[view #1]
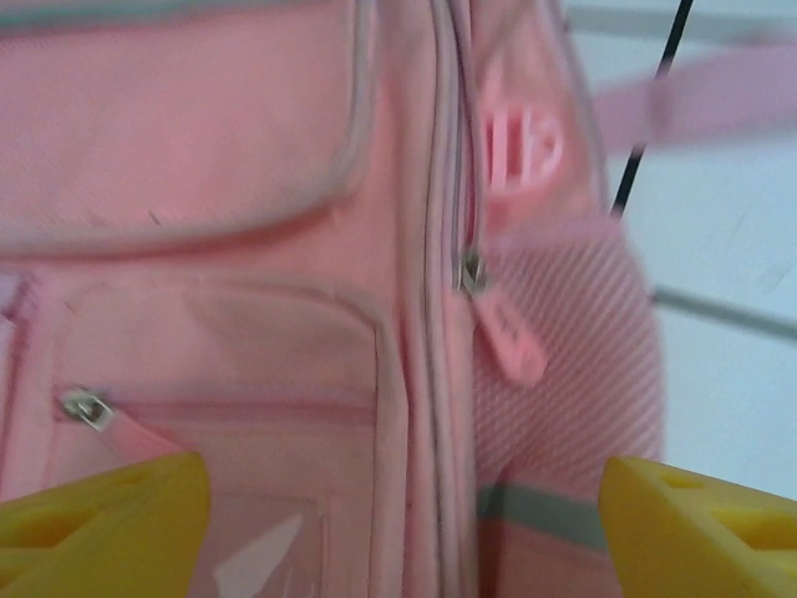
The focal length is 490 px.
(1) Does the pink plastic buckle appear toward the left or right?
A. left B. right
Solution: B.
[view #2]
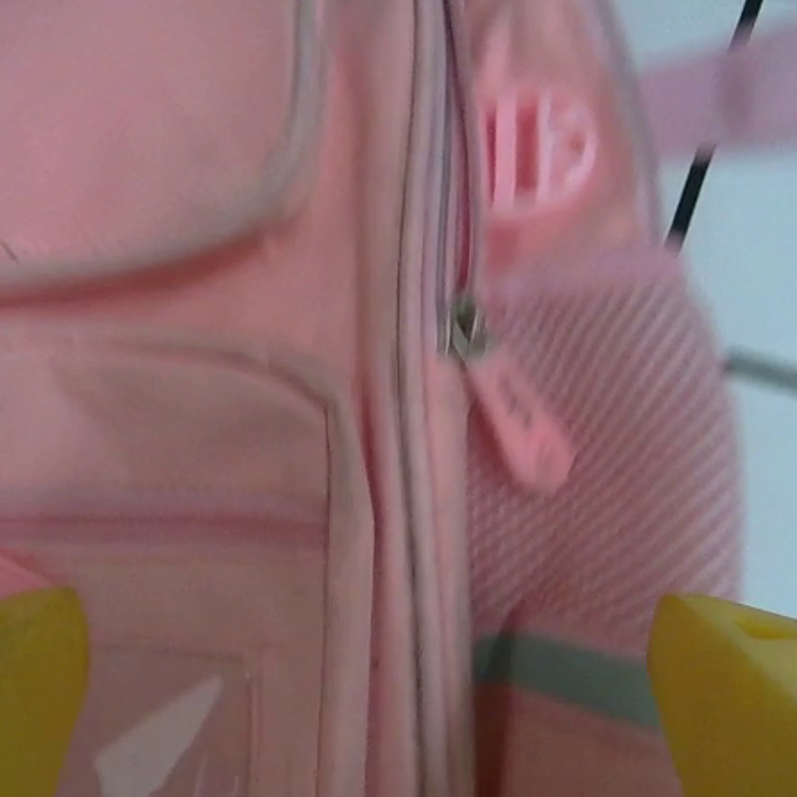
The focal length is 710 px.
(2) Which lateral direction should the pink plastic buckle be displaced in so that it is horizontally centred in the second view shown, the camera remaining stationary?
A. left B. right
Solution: A.
